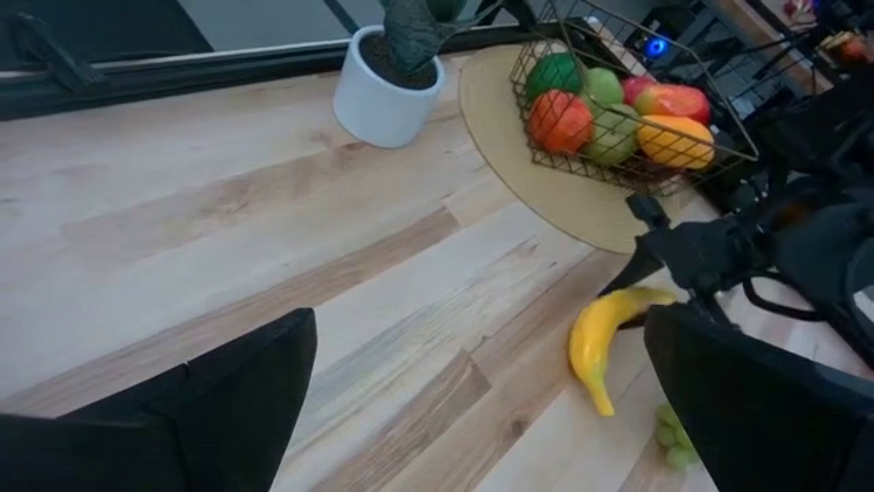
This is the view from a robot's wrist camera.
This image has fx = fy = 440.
The gap from the gripper tips to the yellow banana at (x=615, y=308) is around 34.1 centimetres.
